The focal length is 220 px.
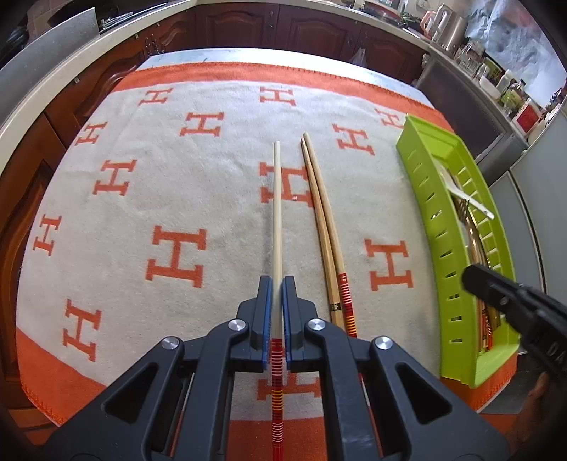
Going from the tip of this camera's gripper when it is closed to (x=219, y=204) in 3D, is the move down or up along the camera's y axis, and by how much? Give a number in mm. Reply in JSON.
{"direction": "up", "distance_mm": 49}

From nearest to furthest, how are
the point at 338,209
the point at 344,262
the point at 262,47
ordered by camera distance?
the point at 344,262, the point at 338,209, the point at 262,47

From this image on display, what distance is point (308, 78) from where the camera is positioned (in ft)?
0.967

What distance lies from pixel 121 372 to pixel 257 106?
0.997ft

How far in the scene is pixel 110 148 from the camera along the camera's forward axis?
18.9 cm

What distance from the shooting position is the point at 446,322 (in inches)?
5.46

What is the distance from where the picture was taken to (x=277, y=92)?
0.261m

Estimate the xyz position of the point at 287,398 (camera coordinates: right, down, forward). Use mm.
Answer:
(7, 121, 114)

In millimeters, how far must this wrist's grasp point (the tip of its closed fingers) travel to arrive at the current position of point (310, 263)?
40

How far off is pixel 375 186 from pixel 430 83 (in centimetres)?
99.2

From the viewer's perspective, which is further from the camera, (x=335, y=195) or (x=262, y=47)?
(x=262, y=47)

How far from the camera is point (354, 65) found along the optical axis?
1.233 ft

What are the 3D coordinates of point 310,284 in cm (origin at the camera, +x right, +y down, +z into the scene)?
(2.4, 4.5, 15.4)

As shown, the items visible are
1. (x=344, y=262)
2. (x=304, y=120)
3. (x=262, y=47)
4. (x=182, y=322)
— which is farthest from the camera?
(x=262, y=47)

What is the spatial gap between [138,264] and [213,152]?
0.124 m

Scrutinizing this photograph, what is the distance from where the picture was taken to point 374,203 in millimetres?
196

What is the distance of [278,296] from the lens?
0.113 m

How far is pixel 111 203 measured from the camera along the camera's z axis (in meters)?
0.161

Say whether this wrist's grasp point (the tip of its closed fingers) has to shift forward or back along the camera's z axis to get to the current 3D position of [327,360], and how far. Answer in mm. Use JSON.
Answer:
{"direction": "back", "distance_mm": 71}

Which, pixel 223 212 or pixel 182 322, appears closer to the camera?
pixel 182 322

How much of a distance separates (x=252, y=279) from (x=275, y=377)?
0.073 m

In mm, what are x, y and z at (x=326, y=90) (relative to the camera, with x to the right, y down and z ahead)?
(75, -202, 283)

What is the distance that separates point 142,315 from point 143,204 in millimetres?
95

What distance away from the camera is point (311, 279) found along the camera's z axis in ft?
0.511

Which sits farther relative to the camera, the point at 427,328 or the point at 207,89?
the point at 207,89

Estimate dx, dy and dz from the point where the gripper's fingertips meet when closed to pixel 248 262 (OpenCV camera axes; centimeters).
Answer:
(-2.1, -0.6, 2.6)

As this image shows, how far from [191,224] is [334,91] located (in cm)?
28.5
